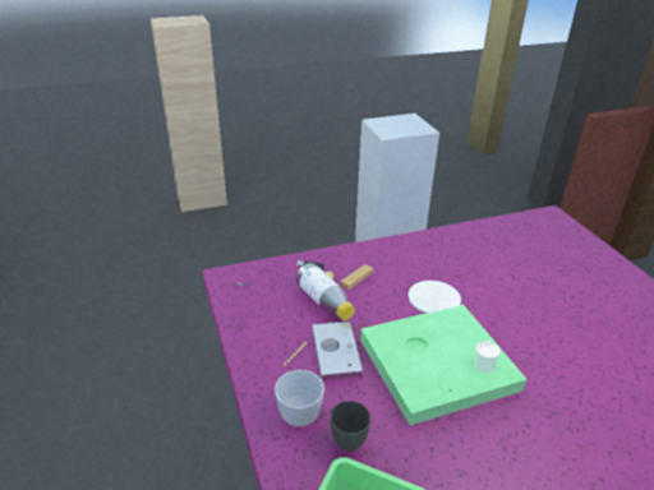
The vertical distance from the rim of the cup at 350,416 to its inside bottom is 2.0 inches.
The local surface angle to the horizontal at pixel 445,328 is 0 deg.
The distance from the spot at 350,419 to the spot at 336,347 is 6.4 inches.
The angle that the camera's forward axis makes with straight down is 55 deg.
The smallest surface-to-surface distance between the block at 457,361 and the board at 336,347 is 0.6 inches.
